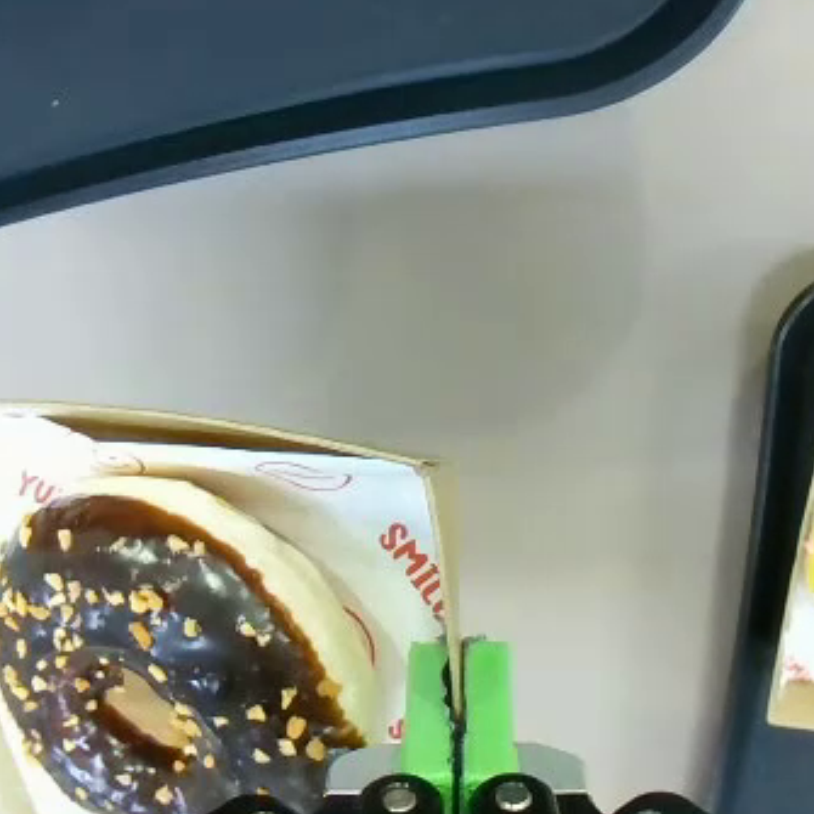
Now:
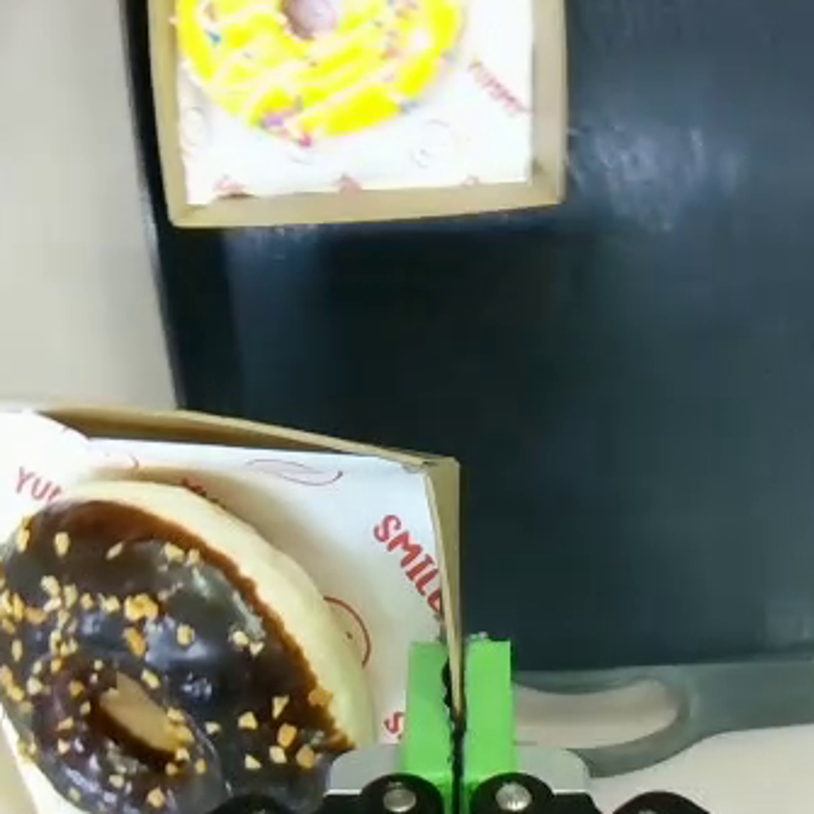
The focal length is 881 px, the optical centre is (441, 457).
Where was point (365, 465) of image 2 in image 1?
moved
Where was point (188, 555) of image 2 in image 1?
moved
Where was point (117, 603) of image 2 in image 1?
moved
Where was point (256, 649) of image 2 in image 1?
moved
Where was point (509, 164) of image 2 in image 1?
out of view
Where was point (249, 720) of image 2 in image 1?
moved
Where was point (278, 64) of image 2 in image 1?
out of view
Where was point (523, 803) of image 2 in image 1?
on the gripper
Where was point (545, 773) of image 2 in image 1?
on the gripper
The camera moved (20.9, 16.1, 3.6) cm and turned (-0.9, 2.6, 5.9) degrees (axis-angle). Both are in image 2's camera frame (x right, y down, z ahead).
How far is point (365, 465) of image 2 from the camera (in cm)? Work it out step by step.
In image 1: it moved, so can't triangulate
Estimated depth ≈ 13.6 cm
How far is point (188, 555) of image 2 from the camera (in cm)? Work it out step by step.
In image 1: it moved, so can't triangulate
Estimated depth ≈ 13.4 cm
